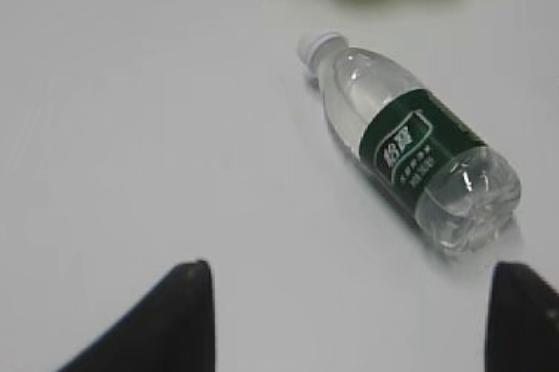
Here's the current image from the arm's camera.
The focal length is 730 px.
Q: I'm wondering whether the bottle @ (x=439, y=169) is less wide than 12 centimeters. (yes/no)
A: Yes.
